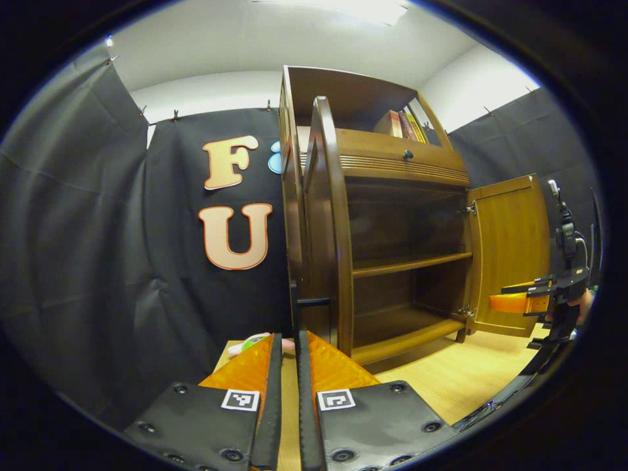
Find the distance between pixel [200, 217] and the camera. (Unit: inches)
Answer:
33.4 in
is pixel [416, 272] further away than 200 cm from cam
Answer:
no
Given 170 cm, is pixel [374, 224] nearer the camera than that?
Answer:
yes
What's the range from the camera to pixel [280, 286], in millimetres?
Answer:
919 mm
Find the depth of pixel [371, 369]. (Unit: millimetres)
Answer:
523 mm
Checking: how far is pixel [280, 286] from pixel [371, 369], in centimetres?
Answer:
57.0 cm
